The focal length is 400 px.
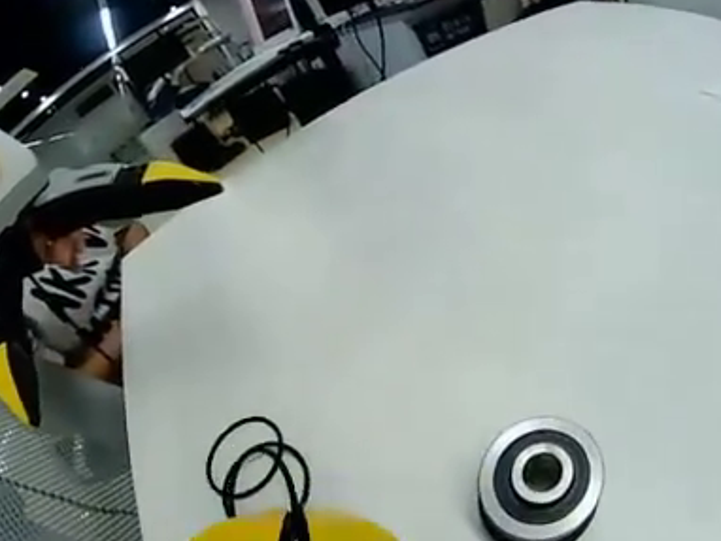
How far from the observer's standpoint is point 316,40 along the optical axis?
62.3cm

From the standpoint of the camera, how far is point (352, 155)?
391 mm

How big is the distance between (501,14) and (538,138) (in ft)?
7.191

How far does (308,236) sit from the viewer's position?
0.299 metres

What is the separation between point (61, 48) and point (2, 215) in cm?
509.2

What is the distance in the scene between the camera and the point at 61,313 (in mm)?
515

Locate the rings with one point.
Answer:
(261,462)

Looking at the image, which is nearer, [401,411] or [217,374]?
[401,411]

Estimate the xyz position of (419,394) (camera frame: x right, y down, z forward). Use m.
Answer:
(0.026, 0.051, 0.162)

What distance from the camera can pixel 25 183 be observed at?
180mm

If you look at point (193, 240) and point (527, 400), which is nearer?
point (527, 400)

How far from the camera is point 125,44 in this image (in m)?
3.717

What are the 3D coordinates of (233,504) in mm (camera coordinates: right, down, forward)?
(-53, 103, 148)

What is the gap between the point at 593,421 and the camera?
12.3cm

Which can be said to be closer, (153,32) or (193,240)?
(193,240)

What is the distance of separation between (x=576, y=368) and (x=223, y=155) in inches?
150.27

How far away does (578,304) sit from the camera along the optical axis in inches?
6.46

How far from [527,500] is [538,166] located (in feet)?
0.739
